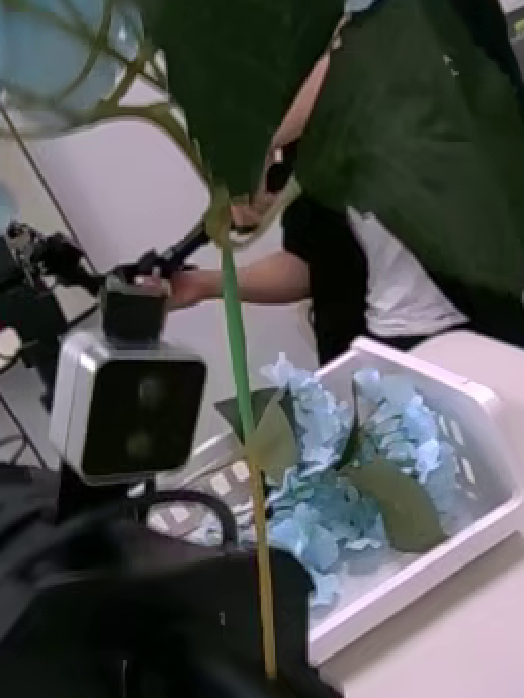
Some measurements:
- camera-to-pixel (476, 357) distance: 0.959 metres.
- camera-to-pixel (326, 569) distance: 0.670 metres.
- camera-to-pixel (454, 411) distance: 0.671 metres.
- camera-to-pixel (274, 630) distance: 0.229 metres.
- camera-to-pixel (23, 488) distance: 0.302 metres.
- camera-to-pixel (326, 411) distance: 0.713 metres.
